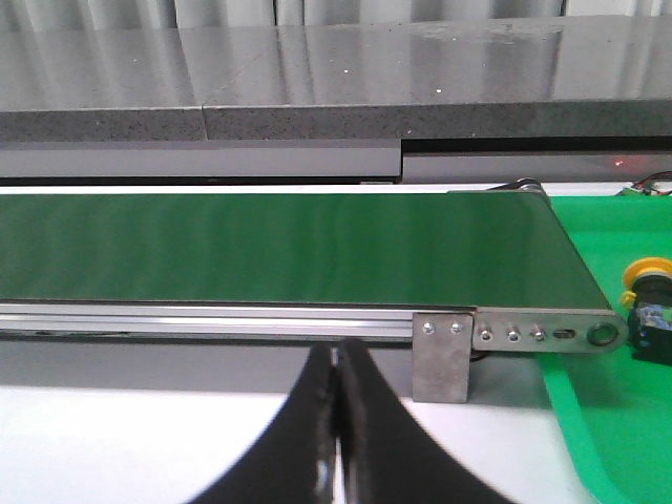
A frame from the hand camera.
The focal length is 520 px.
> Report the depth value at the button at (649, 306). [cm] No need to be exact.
35 centimeters
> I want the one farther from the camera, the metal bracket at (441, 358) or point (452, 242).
point (452, 242)
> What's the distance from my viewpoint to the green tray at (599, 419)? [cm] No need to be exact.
30 centimeters
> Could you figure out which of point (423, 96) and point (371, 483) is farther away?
point (423, 96)
